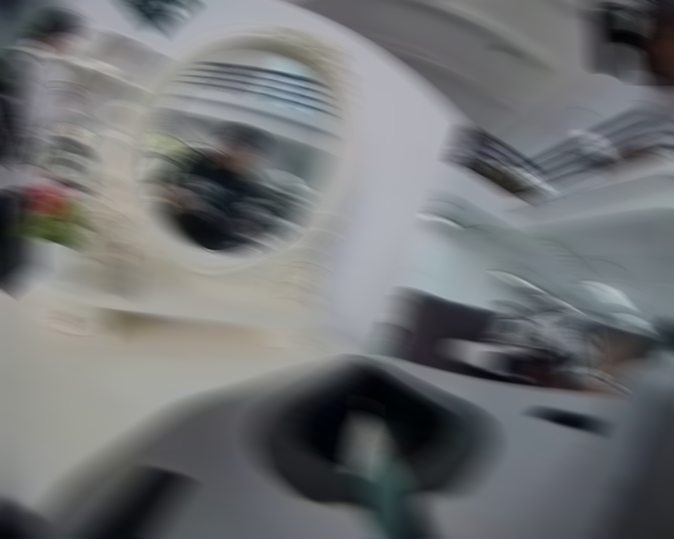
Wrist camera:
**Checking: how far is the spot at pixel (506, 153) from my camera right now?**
Roughly 2393 millimeters.

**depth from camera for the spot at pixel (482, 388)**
It's roughly 61 millimeters from the lens.

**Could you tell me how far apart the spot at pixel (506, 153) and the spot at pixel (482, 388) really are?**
It's about 4374 millimeters.

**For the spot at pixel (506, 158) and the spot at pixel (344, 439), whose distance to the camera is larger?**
The spot at pixel (506, 158) is further.

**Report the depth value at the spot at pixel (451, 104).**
About 2736 millimeters from the camera.

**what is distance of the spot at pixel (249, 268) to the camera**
Looks like 495 millimeters.

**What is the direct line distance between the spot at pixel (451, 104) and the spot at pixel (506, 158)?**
It comes to 1574 millimeters.

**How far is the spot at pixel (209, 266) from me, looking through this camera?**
Somewhere near 432 millimeters.

